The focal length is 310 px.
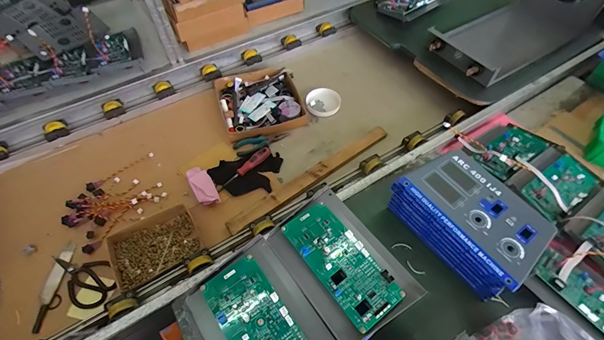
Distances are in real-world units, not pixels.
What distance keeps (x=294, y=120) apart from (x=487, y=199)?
1.674ft

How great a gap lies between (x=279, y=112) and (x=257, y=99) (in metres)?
0.08

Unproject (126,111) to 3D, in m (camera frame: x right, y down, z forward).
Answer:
(-0.489, -0.164, 0.865)

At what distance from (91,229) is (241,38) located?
2.251 ft

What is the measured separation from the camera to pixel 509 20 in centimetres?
103.9

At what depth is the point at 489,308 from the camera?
21.01 inches

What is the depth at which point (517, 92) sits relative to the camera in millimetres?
832

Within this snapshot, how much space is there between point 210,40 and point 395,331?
0.93 m

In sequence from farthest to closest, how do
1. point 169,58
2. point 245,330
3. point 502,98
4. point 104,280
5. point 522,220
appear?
point 169,58, point 502,98, point 104,280, point 522,220, point 245,330

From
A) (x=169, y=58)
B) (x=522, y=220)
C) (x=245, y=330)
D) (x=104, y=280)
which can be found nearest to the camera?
(x=245, y=330)

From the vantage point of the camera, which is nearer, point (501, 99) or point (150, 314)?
point (150, 314)

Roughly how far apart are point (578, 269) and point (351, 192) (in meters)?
0.43

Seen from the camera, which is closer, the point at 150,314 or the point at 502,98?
the point at 150,314

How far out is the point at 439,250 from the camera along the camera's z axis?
564mm

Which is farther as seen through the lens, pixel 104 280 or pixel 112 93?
pixel 112 93

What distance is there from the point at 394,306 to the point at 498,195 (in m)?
0.27

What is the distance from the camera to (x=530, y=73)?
2.876 feet

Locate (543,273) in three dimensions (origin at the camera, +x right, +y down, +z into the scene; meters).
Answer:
(0.417, 0.179, 0.534)

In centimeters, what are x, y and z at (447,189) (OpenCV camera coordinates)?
(25.2, 3.4, 53.6)

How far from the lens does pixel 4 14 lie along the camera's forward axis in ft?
2.71

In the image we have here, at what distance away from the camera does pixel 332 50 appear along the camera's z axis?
41.21 inches

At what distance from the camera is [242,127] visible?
0.84 metres

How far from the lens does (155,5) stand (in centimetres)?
82.0
